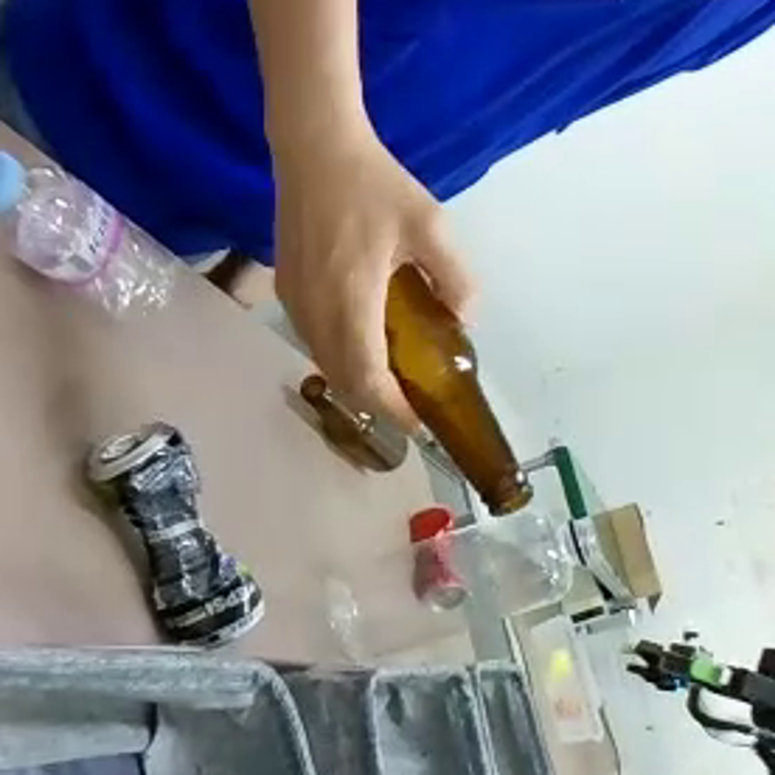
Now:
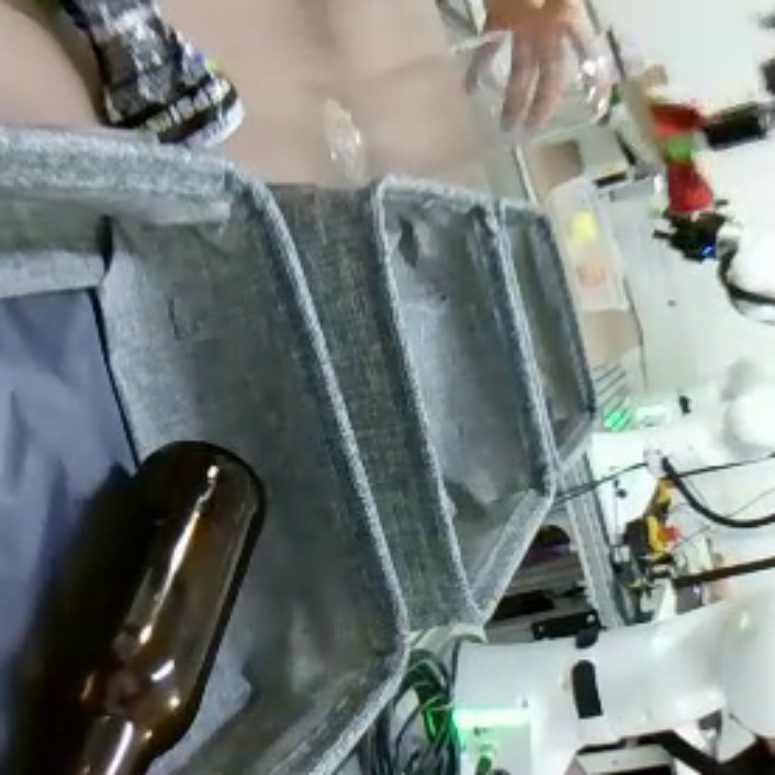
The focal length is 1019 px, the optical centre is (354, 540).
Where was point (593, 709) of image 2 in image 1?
out of view
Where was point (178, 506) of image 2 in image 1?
out of view
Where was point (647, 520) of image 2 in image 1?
out of view
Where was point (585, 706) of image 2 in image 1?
out of view
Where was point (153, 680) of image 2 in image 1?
out of view
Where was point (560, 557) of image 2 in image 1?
out of view
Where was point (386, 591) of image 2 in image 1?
out of view
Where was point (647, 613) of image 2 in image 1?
out of view
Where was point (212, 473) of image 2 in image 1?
out of view
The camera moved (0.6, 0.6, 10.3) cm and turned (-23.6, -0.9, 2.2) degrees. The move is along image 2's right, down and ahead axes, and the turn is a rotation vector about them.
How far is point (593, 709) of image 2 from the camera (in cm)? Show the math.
Same point in image 1: out of view, so can't triangulate
Estimated depth ≈ 101.0 cm
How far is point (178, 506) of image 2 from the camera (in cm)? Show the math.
Same point in image 1: out of view, so can't triangulate
Estimated depth ≈ 37.4 cm
